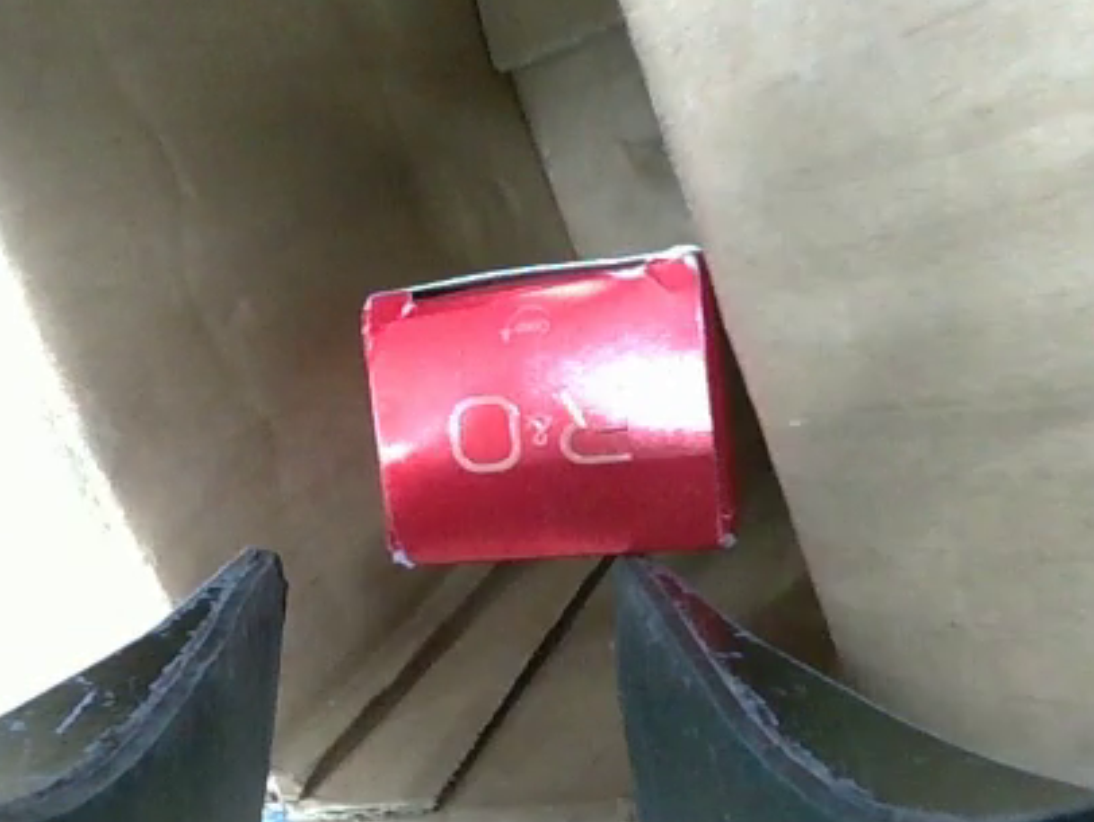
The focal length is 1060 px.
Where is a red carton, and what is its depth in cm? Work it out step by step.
Position in the image: (548, 397)
Edges: (378, 437), (723, 395)
Apparent span = √((723 - 378)² + (437 - 395)²) = 348 px
True span ≈ 4.7 cm
Depth = focal length × true span / apparent span = 1060 × 4.7 / 348 = 14.3 cm
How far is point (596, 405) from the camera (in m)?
0.137
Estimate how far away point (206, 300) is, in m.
0.172
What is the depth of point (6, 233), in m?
0.142
